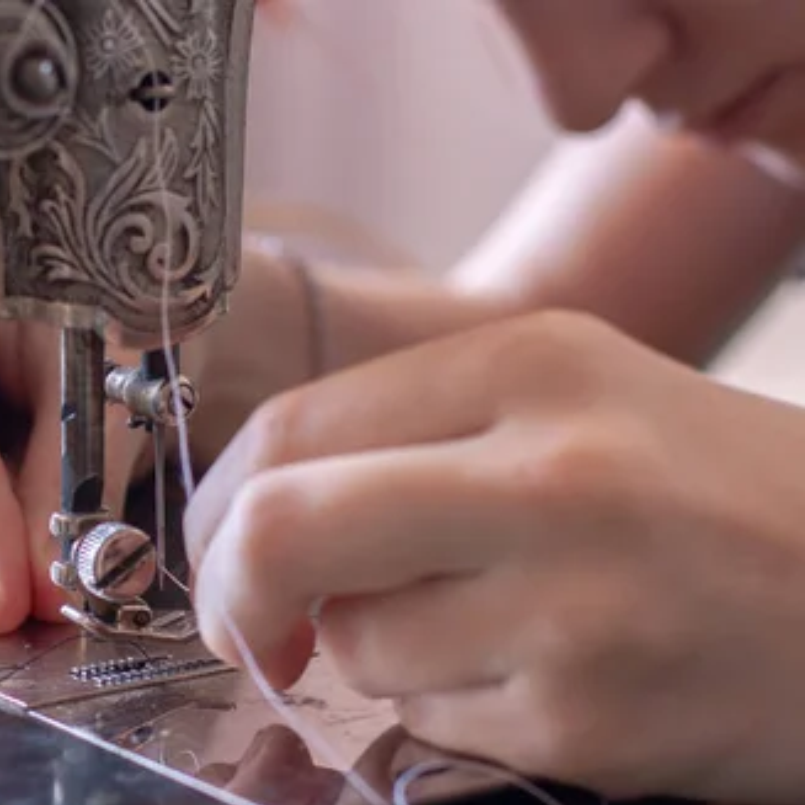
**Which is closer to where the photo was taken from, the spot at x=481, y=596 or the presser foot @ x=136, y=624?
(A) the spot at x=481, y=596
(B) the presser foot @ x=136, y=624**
(A) the spot at x=481, y=596

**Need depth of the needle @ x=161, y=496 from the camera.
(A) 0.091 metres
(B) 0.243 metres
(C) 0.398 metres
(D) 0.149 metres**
(C) 0.398 metres

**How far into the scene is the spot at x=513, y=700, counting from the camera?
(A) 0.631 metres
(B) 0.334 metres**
(B) 0.334 metres

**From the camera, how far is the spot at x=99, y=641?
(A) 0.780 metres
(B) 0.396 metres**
(B) 0.396 metres

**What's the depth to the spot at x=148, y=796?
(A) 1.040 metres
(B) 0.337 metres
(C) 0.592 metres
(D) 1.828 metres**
(B) 0.337 metres

